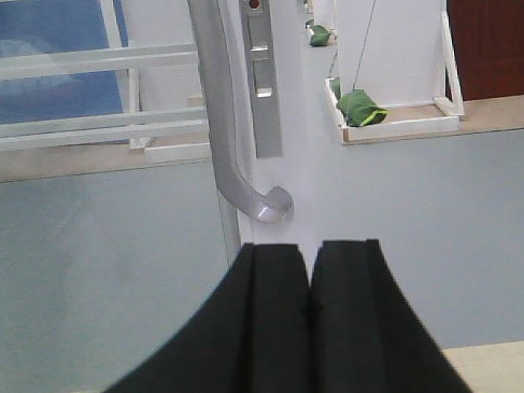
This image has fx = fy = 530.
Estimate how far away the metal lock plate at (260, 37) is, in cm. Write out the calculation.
True size ~ 2.6 cm
Edges: (243, 39), (271, 36)
Size in the image = sqrt((271 - 243)**2 + (39 - 36)**2) = 28 px
Depth = focal length * true size / size in the image = 530 * 2.6 / 28 = 49.2 cm
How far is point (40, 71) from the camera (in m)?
0.510
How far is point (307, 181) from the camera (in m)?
0.549
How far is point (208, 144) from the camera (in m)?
0.520
